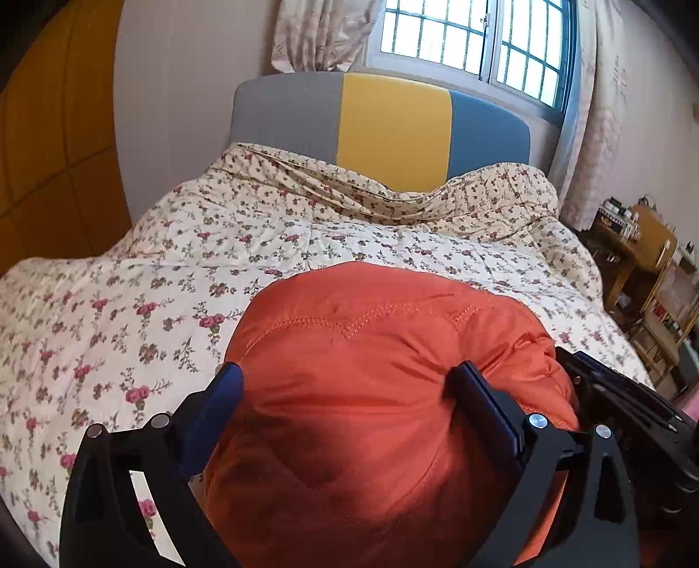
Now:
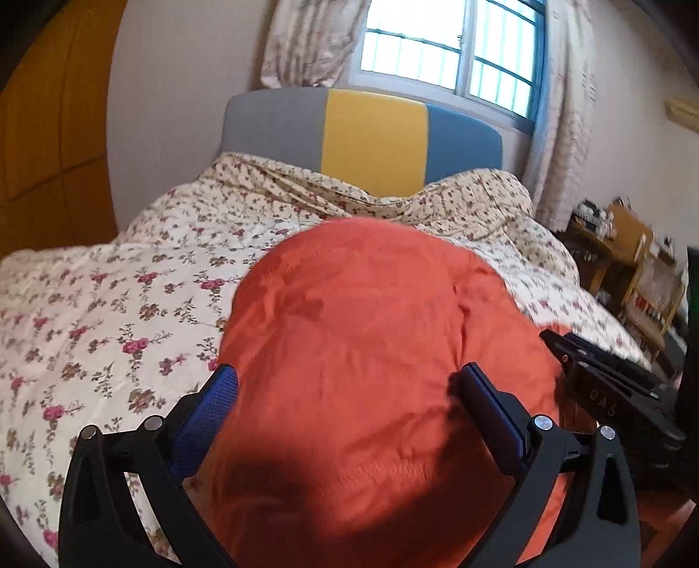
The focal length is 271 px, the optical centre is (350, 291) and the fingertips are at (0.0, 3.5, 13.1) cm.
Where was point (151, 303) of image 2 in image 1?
[150, 343]
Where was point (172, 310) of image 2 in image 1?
[171, 353]
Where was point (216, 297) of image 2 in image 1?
[216, 338]
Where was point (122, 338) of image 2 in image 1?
[124, 385]
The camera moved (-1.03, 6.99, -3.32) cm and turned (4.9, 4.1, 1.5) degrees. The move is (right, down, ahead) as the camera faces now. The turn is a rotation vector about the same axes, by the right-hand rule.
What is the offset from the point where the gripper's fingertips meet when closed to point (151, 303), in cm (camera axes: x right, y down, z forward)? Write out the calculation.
Same point in image 1: (150, 343)
Lens distortion: too large to triangulate
Depth by eye ≈ 25.0 cm
Right of the camera ≈ -22.9 cm
Down from the camera ≈ 1.4 cm
Offset = (right, down, depth) − fingertips = (-22.9, 1.4, 25.0) − (0.0, 3.5, 13.1) = (-22.9, -2.1, 11.9) cm
Is that point where the fingertips would close? no
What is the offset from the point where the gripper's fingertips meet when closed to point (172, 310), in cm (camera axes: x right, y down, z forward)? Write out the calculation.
Same point in image 1: (171, 353)
Lens distortion: too large to triangulate
Depth by eye ≈ 25.1 cm
Right of the camera ≈ -19.5 cm
Down from the camera ≈ 2.1 cm
Offset = (right, down, depth) − fingertips = (-19.5, 2.1, 25.1) − (0.0, 3.5, 13.1) = (-19.5, -1.4, 12.0) cm
Is that point where the fingertips would close? no
